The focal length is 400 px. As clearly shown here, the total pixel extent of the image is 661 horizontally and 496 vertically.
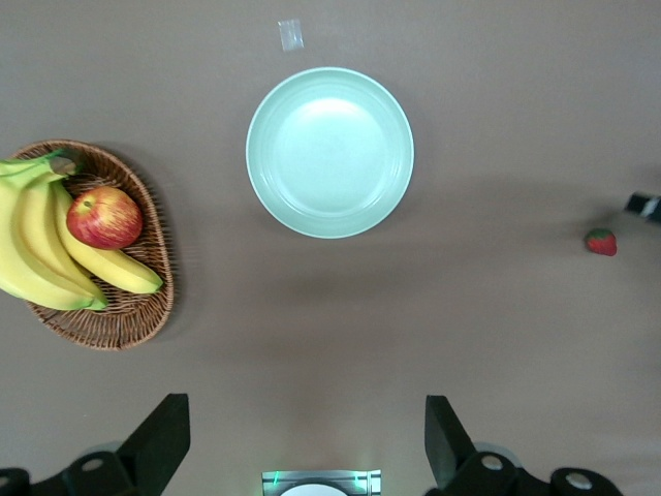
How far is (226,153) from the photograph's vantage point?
1.618ft

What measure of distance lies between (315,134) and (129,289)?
302mm

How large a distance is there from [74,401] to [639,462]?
88.5cm

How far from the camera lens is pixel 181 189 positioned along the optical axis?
508mm

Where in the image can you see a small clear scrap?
(290, 35)

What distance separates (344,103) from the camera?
470 millimetres

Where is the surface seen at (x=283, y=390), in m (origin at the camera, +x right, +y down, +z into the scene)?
(-0.075, 0.206, 0.597)

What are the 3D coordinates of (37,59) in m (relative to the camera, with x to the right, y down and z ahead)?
(-0.345, -0.225, 0.463)

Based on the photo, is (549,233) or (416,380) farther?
(416,380)

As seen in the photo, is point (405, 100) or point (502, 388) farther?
point (502, 388)

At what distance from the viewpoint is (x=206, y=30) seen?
0.451 metres

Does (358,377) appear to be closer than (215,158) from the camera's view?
No

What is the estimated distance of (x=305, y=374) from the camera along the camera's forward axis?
0.588 m

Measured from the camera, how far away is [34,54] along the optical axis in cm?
46.1

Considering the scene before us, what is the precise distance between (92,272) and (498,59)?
552 millimetres

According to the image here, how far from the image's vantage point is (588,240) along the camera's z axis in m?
0.510

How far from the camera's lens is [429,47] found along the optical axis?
0.454 m

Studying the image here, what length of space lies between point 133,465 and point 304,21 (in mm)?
464
